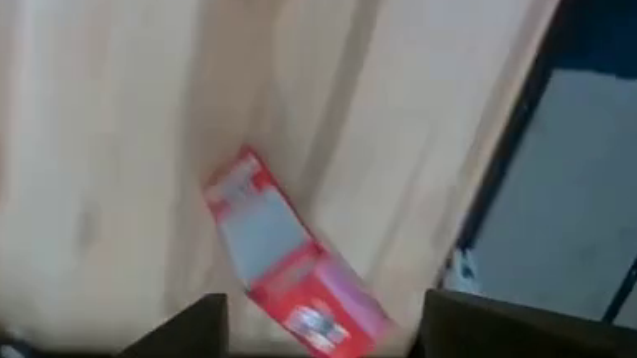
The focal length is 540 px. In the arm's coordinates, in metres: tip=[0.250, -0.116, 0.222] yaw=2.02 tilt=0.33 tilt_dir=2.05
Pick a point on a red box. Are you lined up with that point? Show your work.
Red box: at (306, 287)
Spot straight below the gripper: (165, 133)
Error right in the image ≈ 0.042 m
Error up in the image ≈ -0.053 m
Image right, in the arm's axes = (cos(yaw), sin(yaw)) = (cos(2.02), sin(2.02)) = (-0.434, 0.901)
Image up, in the arm's axes = (-sin(yaw), cos(yaw)) = (-0.901, -0.434)
Move = error right × image right + error up × image up = 0.042 × (-0.434, 0.901) + (-0.053) × (-0.901, -0.434) = (0.030, 0.061) m
New position = tip + move = (0.250, -0.116) + (0.030, 0.061) = (0.280, -0.055) m
Distance to move = √(0.030² + 0.061²) = 0.068 m
Lined up (within 0.02 m)? 0.068 ≥ 0.02, so no
